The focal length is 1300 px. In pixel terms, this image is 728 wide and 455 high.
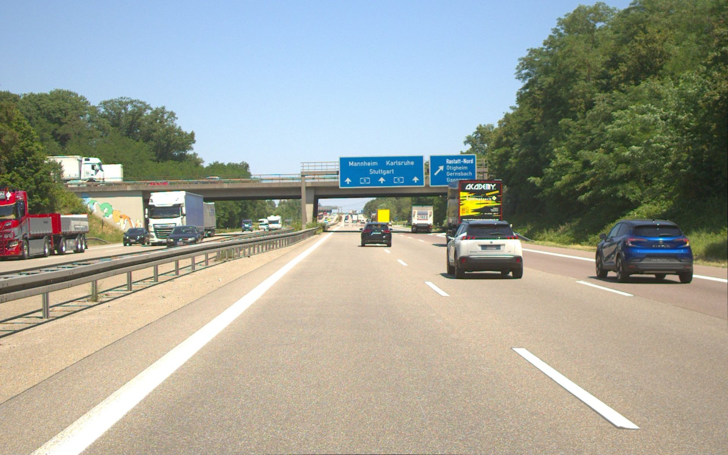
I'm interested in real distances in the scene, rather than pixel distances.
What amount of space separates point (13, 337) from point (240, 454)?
957cm

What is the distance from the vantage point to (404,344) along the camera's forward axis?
16.3 metres

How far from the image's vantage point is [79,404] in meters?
10.9

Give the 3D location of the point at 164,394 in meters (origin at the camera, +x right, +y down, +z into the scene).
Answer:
(-1.77, 1.53, 11.63)

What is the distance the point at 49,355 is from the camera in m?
14.9

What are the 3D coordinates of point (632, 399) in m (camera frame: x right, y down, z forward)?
(2.39, 1.54, 11.47)

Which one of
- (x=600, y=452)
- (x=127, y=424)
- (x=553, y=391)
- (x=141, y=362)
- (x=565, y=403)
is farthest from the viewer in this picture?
(x=141, y=362)

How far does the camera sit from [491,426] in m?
9.77

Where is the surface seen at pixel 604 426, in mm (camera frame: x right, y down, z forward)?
(1826, 1524, 9772)

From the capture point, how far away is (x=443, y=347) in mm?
15846

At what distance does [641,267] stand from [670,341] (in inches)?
547

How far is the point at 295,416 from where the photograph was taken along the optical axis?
10321 mm

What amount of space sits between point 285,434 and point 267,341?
729 centimetres

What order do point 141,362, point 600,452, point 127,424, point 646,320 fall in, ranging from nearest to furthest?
1. point 600,452
2. point 127,424
3. point 141,362
4. point 646,320

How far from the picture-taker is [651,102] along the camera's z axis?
69617mm

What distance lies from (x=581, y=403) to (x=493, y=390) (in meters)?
1.02

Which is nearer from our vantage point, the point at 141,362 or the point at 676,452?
the point at 676,452

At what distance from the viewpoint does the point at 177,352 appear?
15270 mm

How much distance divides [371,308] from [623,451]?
14.2m

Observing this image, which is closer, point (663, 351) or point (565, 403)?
point (565, 403)

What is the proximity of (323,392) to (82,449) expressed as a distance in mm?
3266

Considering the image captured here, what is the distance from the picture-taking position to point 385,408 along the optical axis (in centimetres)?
1070

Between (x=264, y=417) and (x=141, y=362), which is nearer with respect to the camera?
(x=264, y=417)
